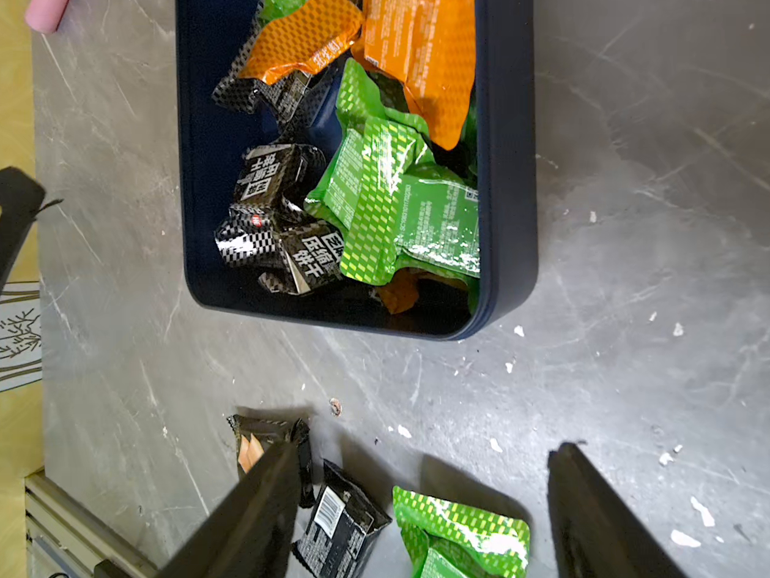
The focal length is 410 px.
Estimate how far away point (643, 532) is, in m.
0.068
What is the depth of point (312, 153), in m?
0.248
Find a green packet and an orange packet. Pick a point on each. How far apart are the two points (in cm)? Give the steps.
Green packet: pixel (466, 547), depth ≈ 20.1 cm
Orange packet: pixel (311, 37), depth ≈ 20.2 cm
Difference across the image ≈ 24.5 cm
Depth difference = 20.2 - 20.1 = 0.1 cm
Distance = √(difference across the image² + depth difference²) = √(24.5² + 0.1²) = 24.5 cm
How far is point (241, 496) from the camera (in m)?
0.076
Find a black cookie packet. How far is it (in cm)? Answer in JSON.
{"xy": [348, 521], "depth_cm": 22.9}
